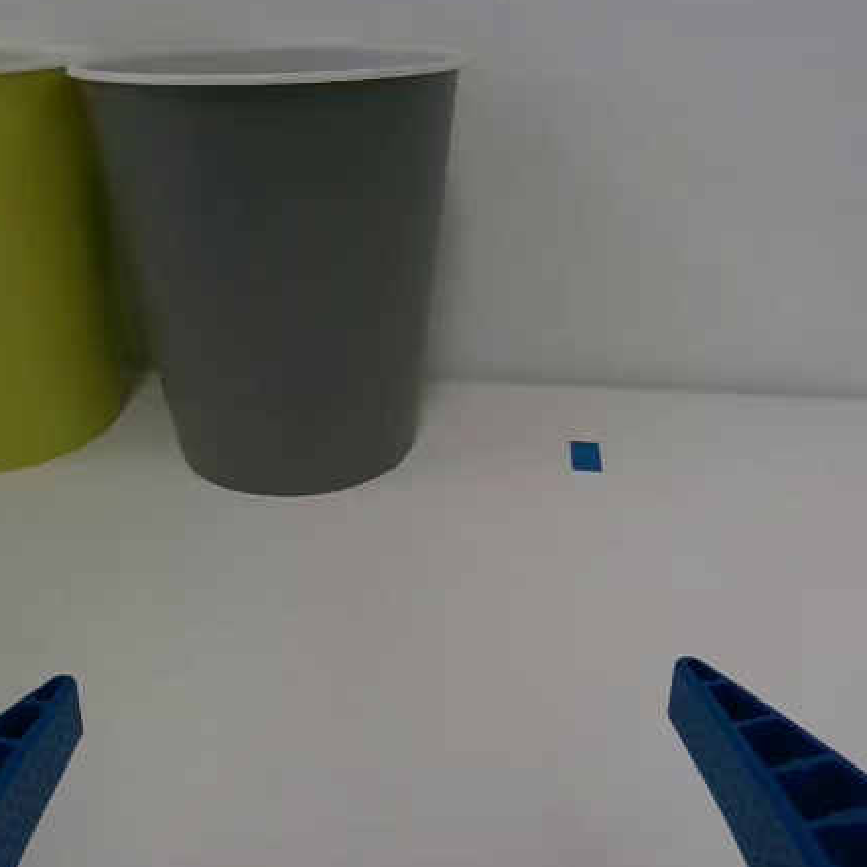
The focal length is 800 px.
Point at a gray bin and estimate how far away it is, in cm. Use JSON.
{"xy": [277, 277], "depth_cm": 39.8}
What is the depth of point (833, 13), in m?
0.469
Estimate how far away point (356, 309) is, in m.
0.422
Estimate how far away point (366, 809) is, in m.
0.296
